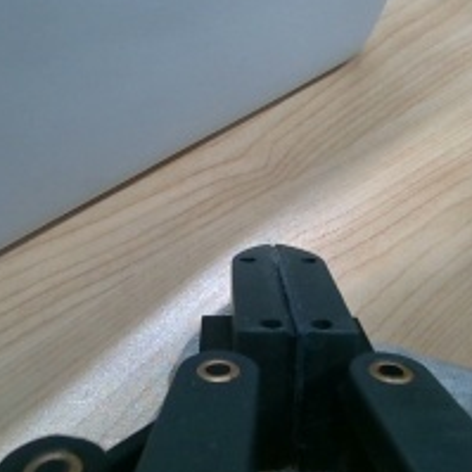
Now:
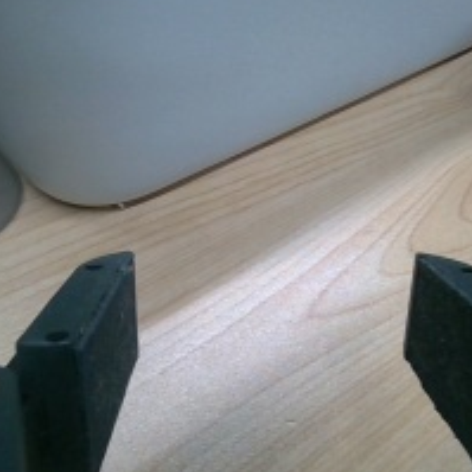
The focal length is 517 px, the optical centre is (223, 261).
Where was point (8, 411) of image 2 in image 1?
on the gripper
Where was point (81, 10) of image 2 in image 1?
out of view
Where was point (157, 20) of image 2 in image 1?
out of view
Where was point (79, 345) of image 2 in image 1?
on the gripper
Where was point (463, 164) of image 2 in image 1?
hidden
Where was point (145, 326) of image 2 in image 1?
out of view
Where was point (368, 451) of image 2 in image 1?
out of view
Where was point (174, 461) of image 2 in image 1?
out of view
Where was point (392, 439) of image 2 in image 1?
out of view
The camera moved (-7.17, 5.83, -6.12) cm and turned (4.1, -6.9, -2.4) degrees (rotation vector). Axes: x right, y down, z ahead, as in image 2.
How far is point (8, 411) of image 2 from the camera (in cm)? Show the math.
In image 1: it moves with the camera, so can't triangulate
Depth ≈ 6.1 cm
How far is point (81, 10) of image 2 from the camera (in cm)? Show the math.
In image 1: out of view, so can't triangulate
Depth ≈ 11.8 cm
